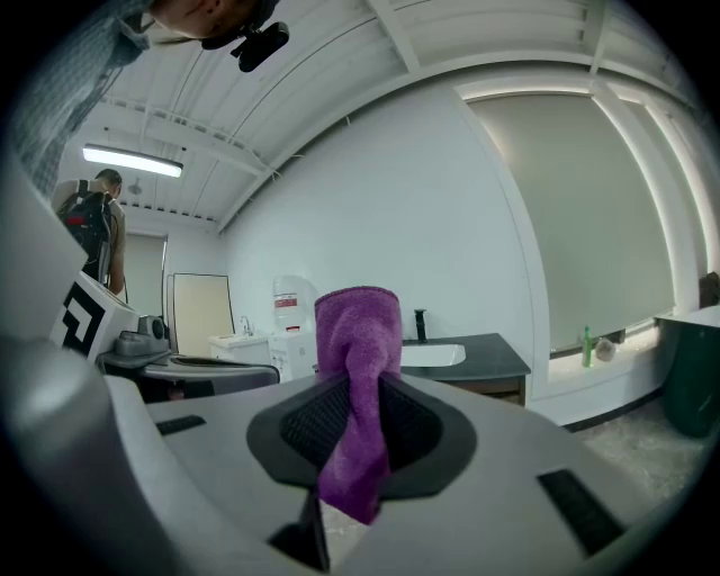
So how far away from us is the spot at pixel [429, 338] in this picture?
0.980 m
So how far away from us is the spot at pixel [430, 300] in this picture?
0.984 m
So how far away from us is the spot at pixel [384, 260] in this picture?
1.136 m
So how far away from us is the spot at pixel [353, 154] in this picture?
1.279 m
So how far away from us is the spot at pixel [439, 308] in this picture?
0.956 m
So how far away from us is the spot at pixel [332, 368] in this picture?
0.103 m
